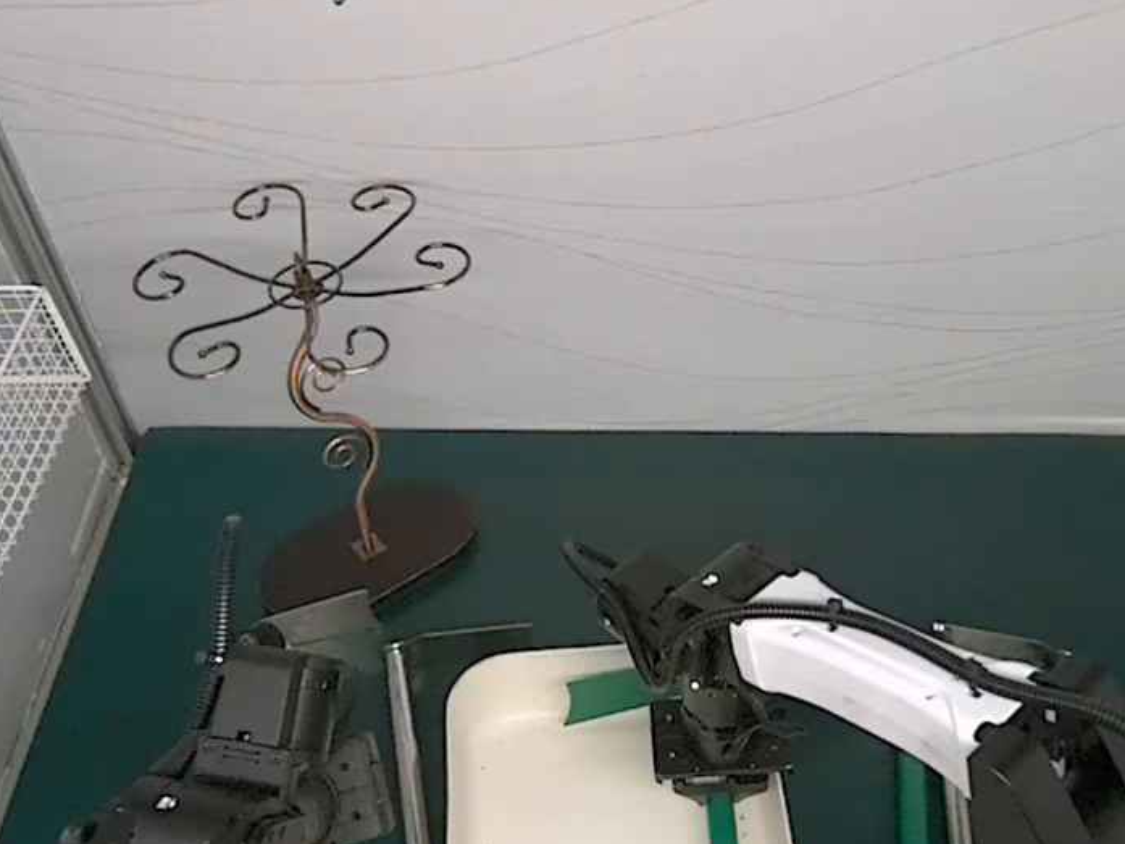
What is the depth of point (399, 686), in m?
1.02
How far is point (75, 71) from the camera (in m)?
0.95
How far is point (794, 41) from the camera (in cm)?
93.3
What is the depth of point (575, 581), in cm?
82.3
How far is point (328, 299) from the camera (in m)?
0.90
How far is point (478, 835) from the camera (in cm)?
95.0
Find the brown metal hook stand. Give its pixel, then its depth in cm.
(375, 546), 112.1 cm
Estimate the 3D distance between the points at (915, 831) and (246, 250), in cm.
70.0
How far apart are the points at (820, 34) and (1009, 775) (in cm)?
62.5
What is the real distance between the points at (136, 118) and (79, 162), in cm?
6.7
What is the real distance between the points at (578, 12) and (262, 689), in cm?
60.0
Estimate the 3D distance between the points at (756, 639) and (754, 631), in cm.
0.5
